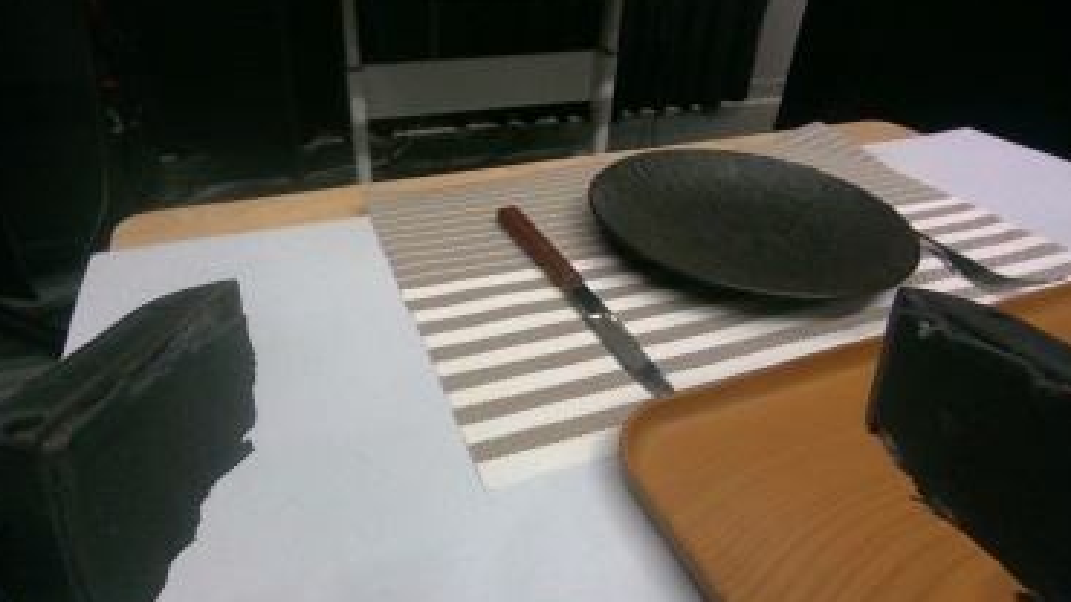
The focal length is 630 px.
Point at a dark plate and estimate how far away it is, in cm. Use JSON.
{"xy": [745, 221], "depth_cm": 43.3}
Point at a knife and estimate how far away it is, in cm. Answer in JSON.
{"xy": [525, 232], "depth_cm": 41.1}
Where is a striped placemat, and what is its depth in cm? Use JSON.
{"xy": [539, 392], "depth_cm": 29.8}
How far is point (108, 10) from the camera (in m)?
1.59
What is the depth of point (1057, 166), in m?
0.57
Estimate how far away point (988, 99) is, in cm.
97.8
